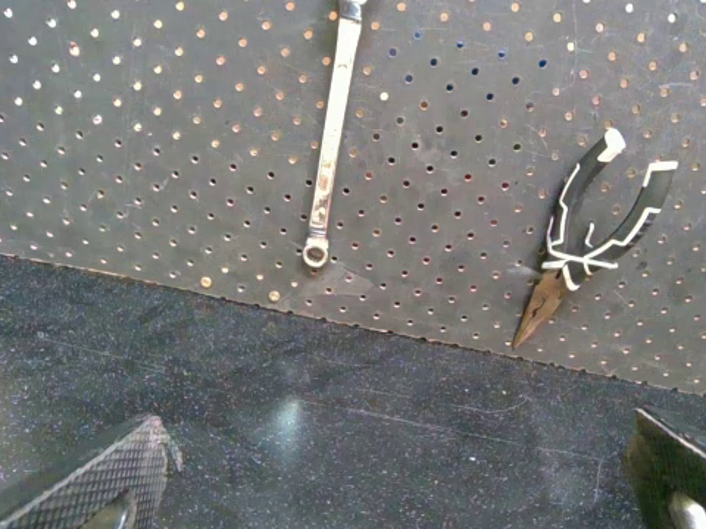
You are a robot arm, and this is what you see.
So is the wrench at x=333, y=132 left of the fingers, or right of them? Left.
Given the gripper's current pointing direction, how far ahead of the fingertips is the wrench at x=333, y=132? About 23.9 centimeters.
